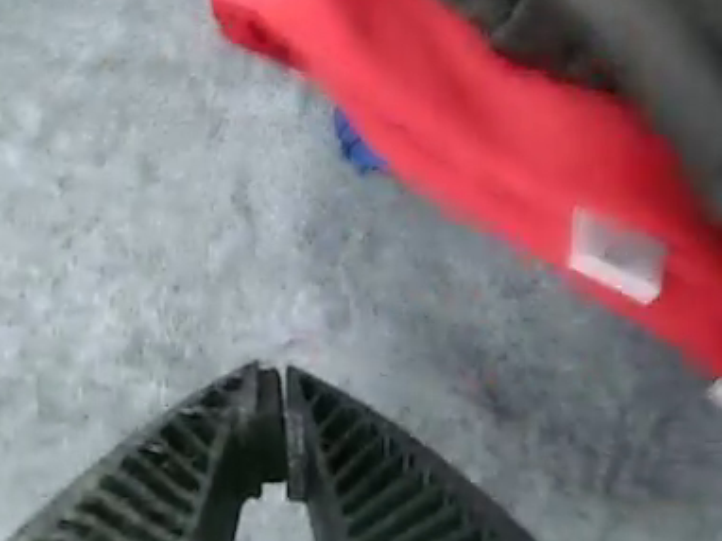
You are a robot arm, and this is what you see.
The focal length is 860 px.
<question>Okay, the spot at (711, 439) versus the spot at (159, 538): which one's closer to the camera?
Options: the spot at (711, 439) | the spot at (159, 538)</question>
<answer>the spot at (159, 538)</answer>
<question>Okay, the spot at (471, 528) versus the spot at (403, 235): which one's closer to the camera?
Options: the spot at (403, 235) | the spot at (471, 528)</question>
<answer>the spot at (471, 528)</answer>
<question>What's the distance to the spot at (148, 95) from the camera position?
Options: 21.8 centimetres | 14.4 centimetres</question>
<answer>21.8 centimetres</answer>
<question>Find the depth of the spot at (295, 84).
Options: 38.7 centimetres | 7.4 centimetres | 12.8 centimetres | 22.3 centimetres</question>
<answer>22.3 centimetres</answer>
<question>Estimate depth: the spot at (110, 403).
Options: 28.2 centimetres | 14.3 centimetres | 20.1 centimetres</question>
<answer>20.1 centimetres</answer>
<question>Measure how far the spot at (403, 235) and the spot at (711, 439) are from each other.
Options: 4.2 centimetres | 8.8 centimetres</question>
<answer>8.8 centimetres</answer>
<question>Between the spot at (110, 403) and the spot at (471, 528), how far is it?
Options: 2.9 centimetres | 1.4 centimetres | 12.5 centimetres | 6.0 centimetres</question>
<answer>12.5 centimetres</answer>
